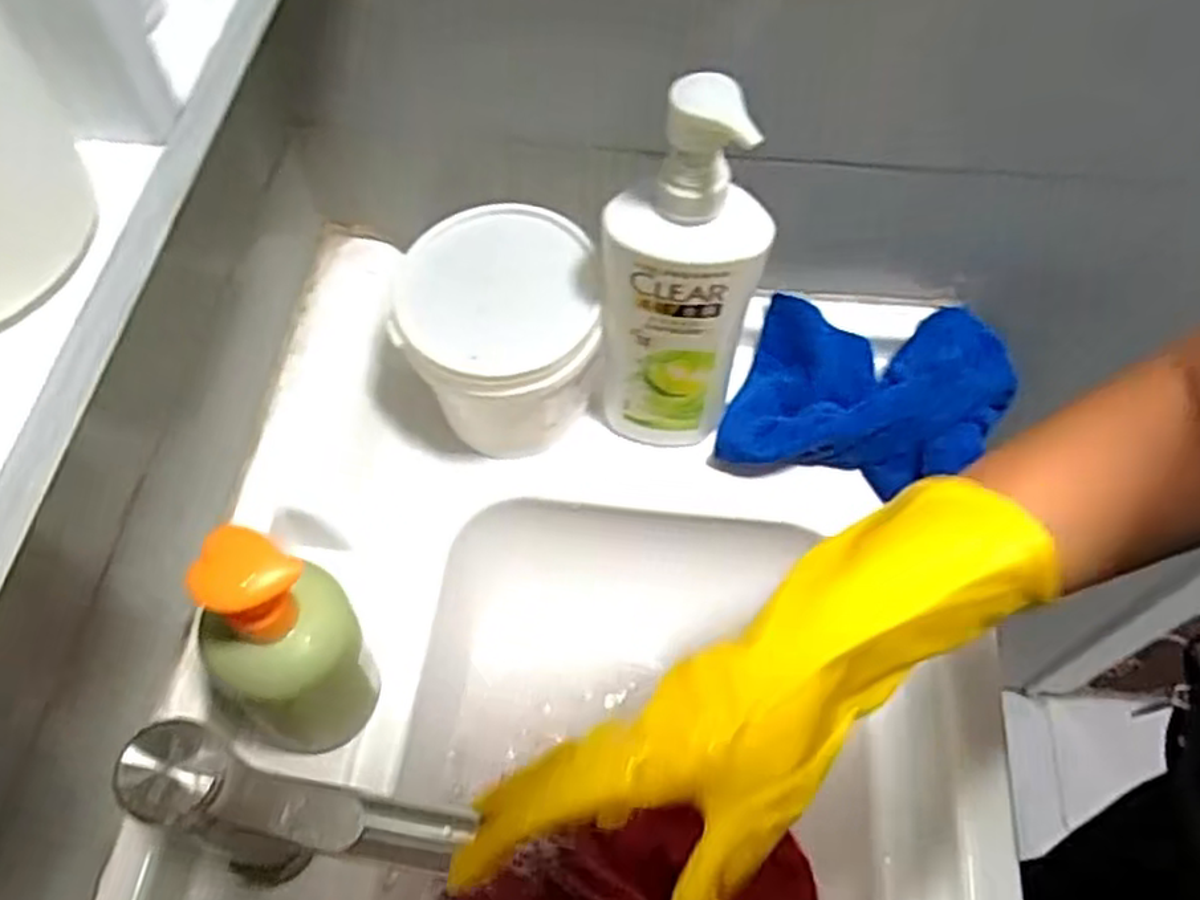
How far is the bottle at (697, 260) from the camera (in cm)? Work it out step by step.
Edges: (733, 78), (624, 438)
True span ≈ 21.4 cm
Apparent span = √((733 − 624)² + (438 − 78)²) = 376 px
Focal length ≈ 870 px
Distance = focal length × true span ÷ apparent span = 870 × 21.4 ÷ 376 = 49.5 cm
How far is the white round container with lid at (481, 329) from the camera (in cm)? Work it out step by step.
Edges: (493, 204), (493, 458)
True span ≈ 16.2 cm
Apparent span = 458 − 204 = 254 px
Distance = focal length × true span ÷ apparent span = 870 × 16.2 ÷ 254 = 55.5 cm
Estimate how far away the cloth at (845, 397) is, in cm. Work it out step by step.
Edges: (731, 399), (1013, 399)
True span ≈ 19.0 cm
Apparent span = 1013 − 731 = 282 px
Distance = focal length × true span ÷ apparent span = 870 × 19.0 ÷ 282 = 58.6 cm
